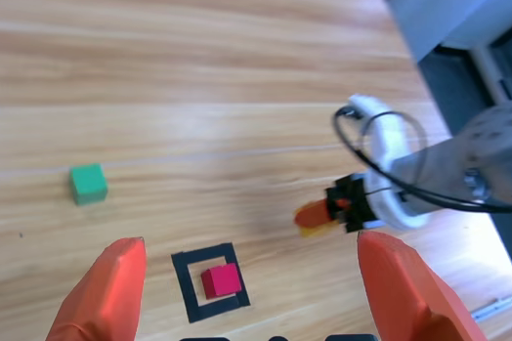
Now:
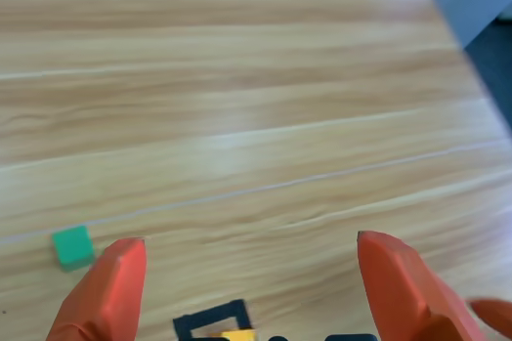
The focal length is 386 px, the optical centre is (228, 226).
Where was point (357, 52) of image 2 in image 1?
[329, 49]
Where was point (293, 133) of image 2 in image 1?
[276, 110]
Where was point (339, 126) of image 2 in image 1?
[314, 109]
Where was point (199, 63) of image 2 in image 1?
[196, 40]
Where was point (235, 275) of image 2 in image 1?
[226, 222]
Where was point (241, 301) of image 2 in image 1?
[230, 244]
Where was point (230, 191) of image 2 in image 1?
[221, 151]
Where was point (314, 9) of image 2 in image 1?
[294, 8]
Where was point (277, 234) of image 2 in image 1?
[260, 191]
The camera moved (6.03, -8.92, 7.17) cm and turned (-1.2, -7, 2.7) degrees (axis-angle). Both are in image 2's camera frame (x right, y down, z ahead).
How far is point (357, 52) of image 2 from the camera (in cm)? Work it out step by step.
Match in image 1: (329, 49)
Lens distortion: small
With the camera's turn undone = (329, 49) rotated by (1.2, 7, -2.7) degrees = (373, 26)
Shift in y = 26 - 52 = -26 px
Pixels from centre = 26 - 226 = -200 px
Depth = (focal length × move down - pixels from centre × move ahead) / shift = (386 × (-8.92) - (-200) × 7.17) / (-26) = (-3443.12 - (-1434)) / (-26) = -2009.12 / (-26) = 77.3 cm
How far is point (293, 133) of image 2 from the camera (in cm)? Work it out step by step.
Match in image 1: (276, 110)
Lens distortion: small
With the camera's turn undone = (276, 110) rotated by (1.2, 7, -2.7) degrees = (319, 95)
Shift in y = 95 - 133 = -38 px
Pixels from centre = 95 - 226 = -131 px
Depth = (focal length × move down - pixels from centre × move ahead) / shift = (386 × (-8.92) - (-131) × 7.17) / (-38) = (-3443.12 - (-939.27)) / (-38) = -2503.85 / (-38) = 65.9 cm
